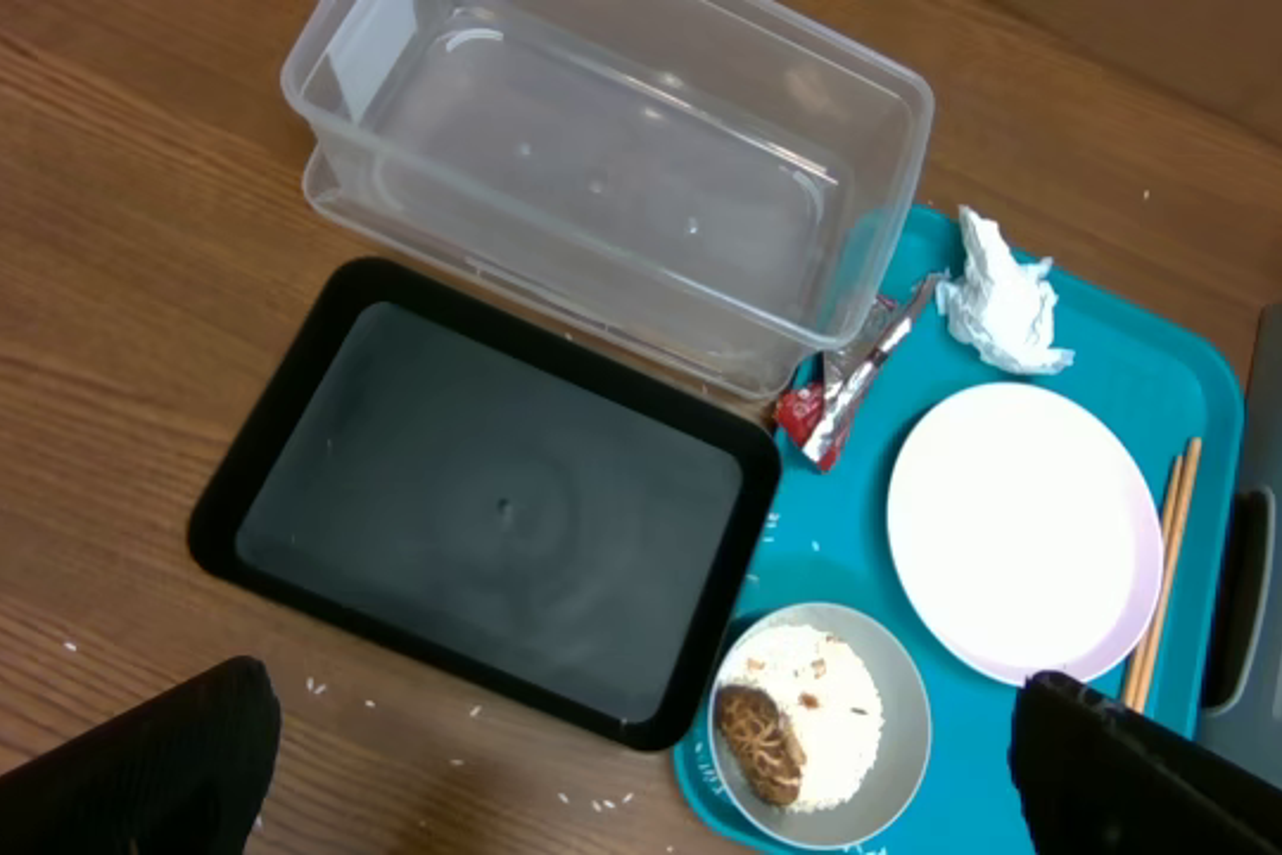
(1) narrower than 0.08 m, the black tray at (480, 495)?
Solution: no
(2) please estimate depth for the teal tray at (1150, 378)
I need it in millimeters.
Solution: The camera is 537 mm from the teal tray at (1150, 378).
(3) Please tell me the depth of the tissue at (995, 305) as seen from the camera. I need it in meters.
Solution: Roughly 0.486 m from the viewpoint.
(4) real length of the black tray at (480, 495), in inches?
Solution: Maybe 11.1 in.
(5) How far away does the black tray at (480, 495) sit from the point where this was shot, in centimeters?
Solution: Estimated at 43.1 cm.
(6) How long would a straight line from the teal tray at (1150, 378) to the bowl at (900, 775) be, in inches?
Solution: I'd say 13.1 in.
